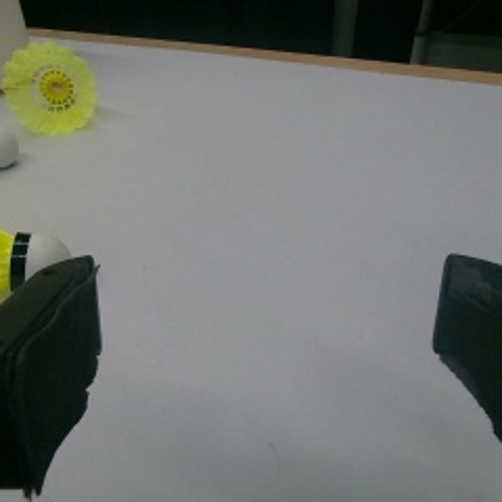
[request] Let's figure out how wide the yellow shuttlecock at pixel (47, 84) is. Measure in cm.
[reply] 6.4 centimetres
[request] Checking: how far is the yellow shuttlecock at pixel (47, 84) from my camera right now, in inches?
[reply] 13.0 inches
